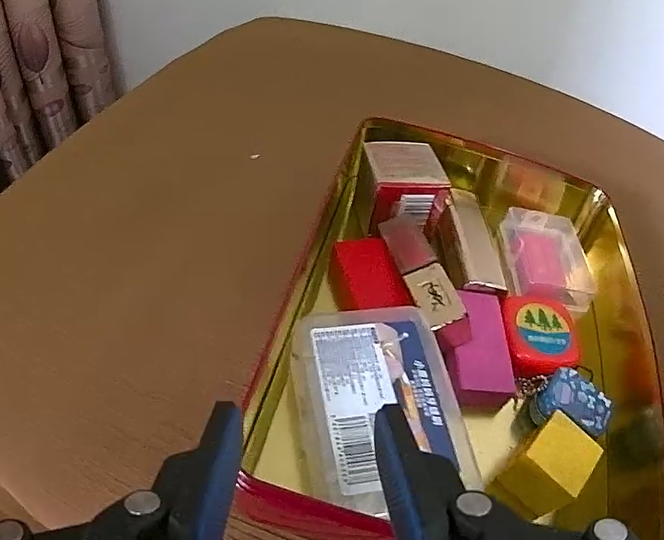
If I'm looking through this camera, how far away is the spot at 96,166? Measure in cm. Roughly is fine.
32 cm.
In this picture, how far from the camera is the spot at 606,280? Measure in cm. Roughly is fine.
25 cm.
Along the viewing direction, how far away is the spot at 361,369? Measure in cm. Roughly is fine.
18 cm.
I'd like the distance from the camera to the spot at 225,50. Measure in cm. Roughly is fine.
48 cm.
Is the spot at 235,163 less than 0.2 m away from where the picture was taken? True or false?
False.
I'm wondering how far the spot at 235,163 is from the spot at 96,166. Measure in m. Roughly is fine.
0.11 m.
